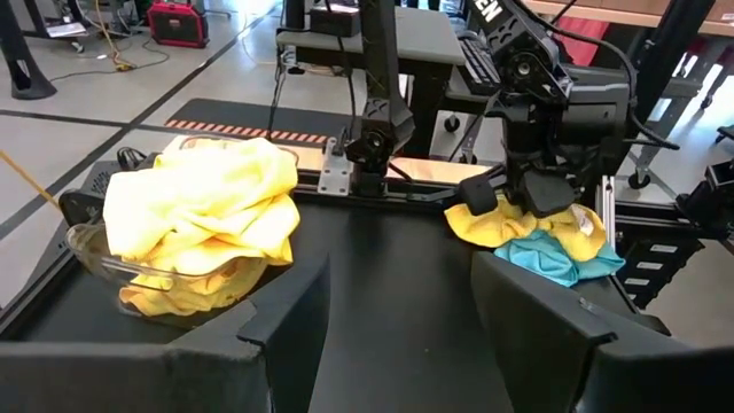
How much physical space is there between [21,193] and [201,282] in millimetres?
2071

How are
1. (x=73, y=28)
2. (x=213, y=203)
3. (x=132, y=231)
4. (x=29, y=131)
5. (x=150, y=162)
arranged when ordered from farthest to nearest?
1. (x=73, y=28)
2. (x=29, y=131)
3. (x=150, y=162)
4. (x=213, y=203)
5. (x=132, y=231)

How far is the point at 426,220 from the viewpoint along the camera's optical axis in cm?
60.6

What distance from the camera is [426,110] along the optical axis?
3.203 feet

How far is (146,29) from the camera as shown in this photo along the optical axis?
394.2 centimetres

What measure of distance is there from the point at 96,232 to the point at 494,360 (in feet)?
1.461

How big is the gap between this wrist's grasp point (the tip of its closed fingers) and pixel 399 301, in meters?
0.376

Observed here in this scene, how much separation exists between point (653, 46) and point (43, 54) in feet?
14.155

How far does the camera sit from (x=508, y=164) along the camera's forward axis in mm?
493

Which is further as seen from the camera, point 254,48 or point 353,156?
point 254,48

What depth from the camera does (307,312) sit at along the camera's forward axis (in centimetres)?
7.9

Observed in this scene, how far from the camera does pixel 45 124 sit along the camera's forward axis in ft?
7.499

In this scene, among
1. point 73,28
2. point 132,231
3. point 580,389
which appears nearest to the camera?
point 580,389

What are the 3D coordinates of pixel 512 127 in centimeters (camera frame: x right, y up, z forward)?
(16.8, 9.8, 44.0)

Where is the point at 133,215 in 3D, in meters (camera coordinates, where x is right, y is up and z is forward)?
(-0.220, -0.004, 0.344)

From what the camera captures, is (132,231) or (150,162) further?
(150,162)

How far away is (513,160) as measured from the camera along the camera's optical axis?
47.4cm

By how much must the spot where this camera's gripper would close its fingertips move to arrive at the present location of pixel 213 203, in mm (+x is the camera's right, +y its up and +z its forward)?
(-174, 26, 280)

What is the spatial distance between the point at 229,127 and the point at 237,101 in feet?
1.408

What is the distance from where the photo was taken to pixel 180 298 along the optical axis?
0.375 m

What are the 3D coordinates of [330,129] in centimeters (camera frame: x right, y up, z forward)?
(-27.2, 56.4, 258.1)

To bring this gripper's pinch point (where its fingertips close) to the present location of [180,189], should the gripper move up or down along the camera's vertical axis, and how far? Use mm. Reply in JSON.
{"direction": "up", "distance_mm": 40}

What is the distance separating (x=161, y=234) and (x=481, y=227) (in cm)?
42.7

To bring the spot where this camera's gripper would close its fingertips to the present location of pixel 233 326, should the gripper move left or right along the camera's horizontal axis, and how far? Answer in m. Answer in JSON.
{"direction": "left", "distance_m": 0.034}

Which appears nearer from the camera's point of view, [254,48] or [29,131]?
[29,131]

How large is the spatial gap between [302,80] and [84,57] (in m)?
1.891

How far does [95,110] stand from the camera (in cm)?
248.2
